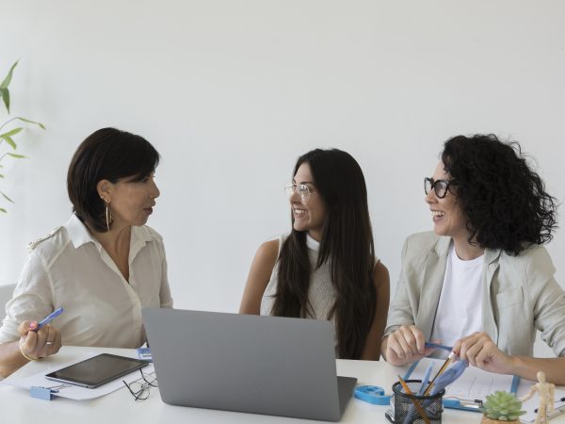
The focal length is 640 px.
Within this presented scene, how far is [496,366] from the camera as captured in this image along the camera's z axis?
157cm

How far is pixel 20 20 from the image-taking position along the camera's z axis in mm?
3556

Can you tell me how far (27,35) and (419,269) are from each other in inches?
104

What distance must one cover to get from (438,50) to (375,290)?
4.38ft

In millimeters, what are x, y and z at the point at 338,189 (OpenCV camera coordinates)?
(200, -79, 2292)

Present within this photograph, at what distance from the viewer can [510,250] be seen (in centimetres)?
188

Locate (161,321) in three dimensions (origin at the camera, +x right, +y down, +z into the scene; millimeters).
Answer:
(-263, 238, 1401)

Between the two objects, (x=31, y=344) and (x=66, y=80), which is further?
(x=66, y=80)

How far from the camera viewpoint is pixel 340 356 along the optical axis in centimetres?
227

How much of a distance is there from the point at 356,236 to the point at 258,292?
1.39 ft

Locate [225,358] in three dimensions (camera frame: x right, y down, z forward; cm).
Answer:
(-12, 31, 138)

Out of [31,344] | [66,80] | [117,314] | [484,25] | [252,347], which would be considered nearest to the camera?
[252,347]

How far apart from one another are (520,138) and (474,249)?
1.18 m

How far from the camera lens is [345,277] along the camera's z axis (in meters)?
2.25

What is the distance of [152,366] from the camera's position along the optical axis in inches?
68.4

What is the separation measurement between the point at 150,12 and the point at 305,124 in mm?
1028

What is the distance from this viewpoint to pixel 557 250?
2939mm

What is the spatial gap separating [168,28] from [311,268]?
1.70 m

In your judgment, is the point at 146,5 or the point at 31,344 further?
the point at 146,5

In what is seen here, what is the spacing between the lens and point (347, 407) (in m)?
1.47

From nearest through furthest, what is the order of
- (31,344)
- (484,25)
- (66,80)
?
(31,344), (484,25), (66,80)

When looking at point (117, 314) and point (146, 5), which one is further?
point (146, 5)

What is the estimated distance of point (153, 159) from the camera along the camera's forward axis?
87.4 inches
